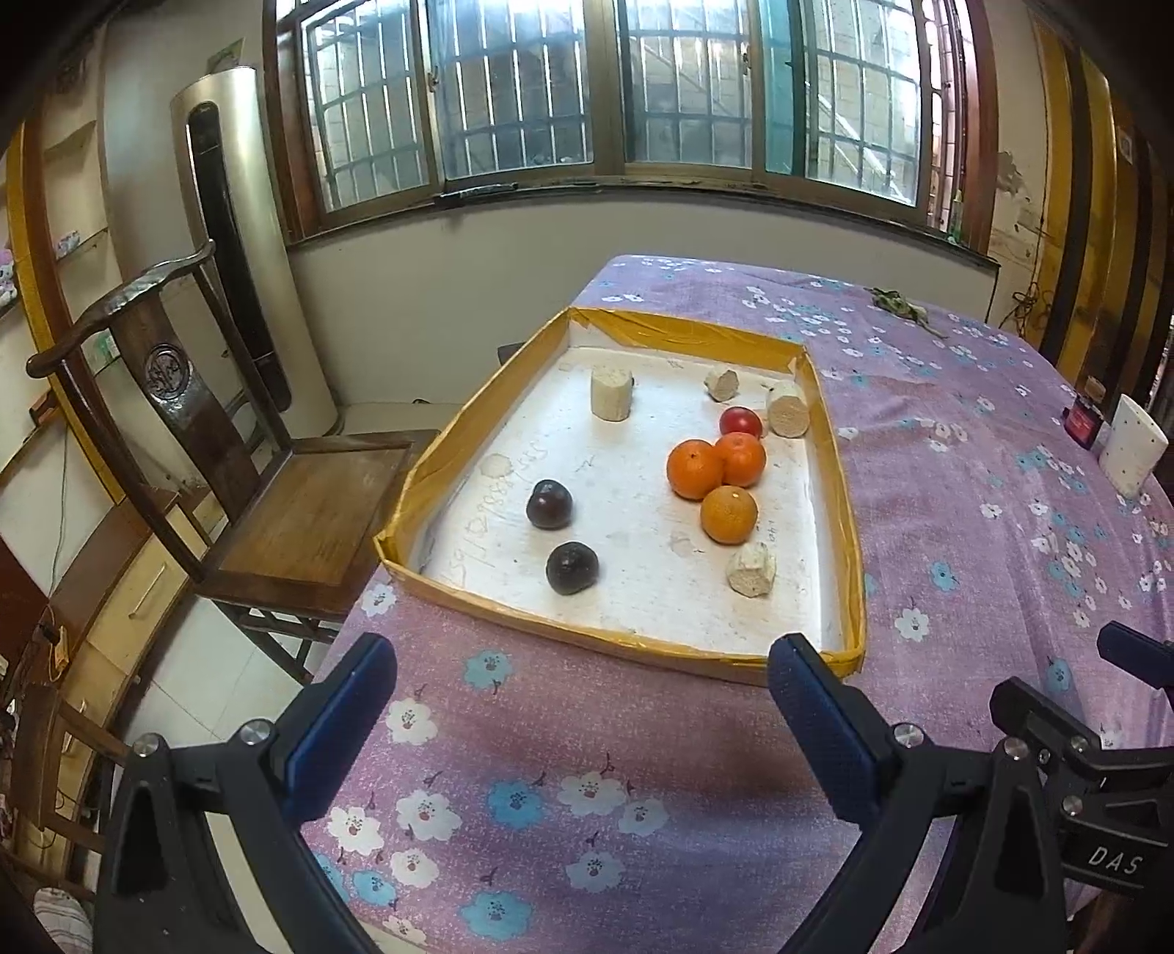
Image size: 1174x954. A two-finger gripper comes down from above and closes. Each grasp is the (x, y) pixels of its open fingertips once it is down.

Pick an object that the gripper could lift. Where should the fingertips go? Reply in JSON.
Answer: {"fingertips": [[700, 379], [733, 405]]}

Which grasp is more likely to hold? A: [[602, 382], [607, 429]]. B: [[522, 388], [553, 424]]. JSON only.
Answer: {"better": "A", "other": "misses"}

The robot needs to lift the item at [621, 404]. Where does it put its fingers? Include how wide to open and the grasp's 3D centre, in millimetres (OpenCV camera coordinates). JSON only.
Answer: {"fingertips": [[577, 404], [644, 404]], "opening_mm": 50, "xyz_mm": [24, -77, 333]}

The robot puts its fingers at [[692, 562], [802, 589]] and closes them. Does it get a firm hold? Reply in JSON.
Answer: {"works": true}

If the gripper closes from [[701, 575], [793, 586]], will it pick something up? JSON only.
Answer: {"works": true}

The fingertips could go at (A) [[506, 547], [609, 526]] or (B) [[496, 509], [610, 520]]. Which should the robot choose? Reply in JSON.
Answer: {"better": "B", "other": "slips"}

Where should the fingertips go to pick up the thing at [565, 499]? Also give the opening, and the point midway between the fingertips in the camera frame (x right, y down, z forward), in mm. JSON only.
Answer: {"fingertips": [[508, 520], [591, 511]], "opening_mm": 47, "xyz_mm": [-16, 6, 254]}

